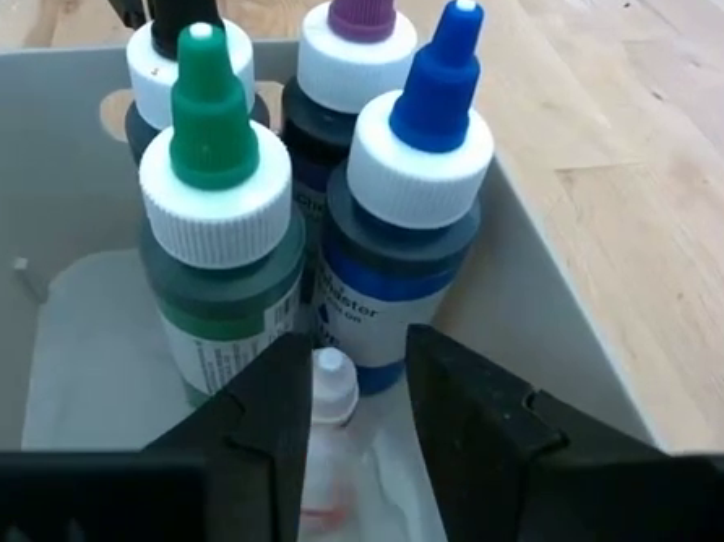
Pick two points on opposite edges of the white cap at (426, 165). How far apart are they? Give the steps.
Real size ≈ 2.6 cm
Opposite edges: (350, 146), (481, 180)
Size in the image = √((481 - 350)² + (180 - 146)²) = 135 px
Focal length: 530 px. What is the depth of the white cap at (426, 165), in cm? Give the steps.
Depth = focal length × real size / size in the image = 530 × 2.6 / 135 = 10.2 cm
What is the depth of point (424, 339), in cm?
9.8
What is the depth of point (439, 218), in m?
0.10
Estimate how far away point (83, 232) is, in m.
0.19
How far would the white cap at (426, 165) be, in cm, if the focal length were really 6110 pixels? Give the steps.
Depth = focal length × real size / size in the image = 6110 × 2.6 / 135 = 117.7 cm
